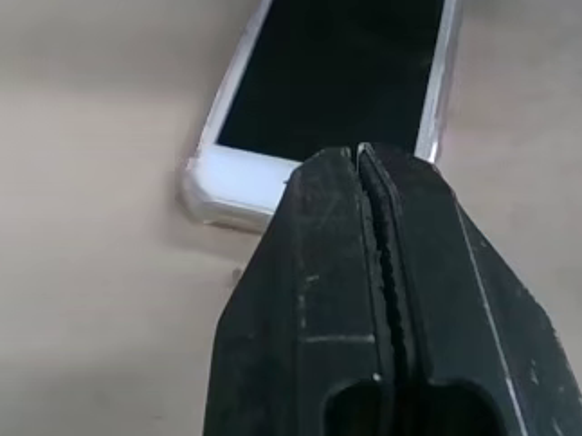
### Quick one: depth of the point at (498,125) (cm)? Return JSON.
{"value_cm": 19.6}

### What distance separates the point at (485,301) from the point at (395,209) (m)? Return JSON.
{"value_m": 0.014}

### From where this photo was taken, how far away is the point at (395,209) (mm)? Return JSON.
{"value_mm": 75}

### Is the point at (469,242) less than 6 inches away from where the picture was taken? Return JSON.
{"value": true}

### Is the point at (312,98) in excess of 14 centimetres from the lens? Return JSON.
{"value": true}

